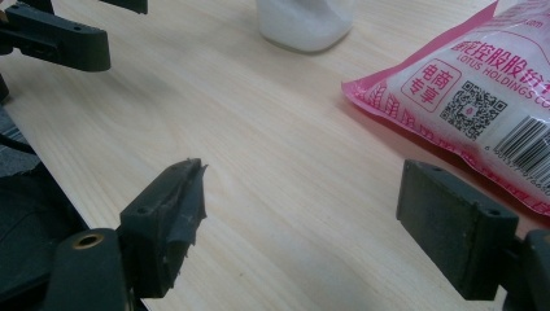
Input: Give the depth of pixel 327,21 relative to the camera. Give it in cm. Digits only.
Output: 22.1
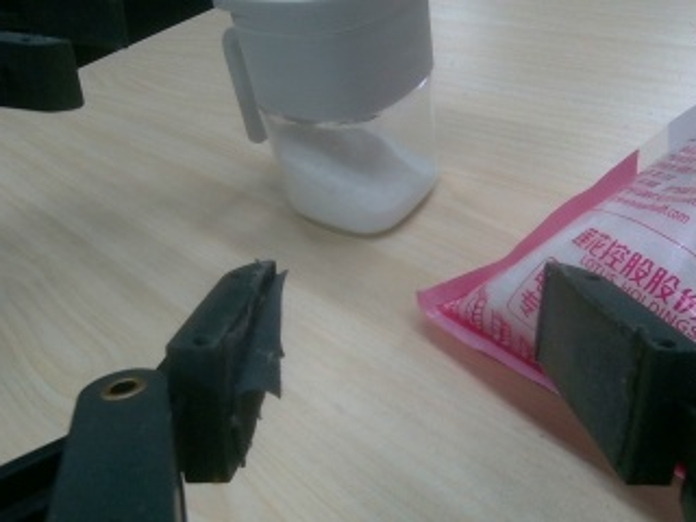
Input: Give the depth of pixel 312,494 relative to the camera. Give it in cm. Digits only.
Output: 16.0
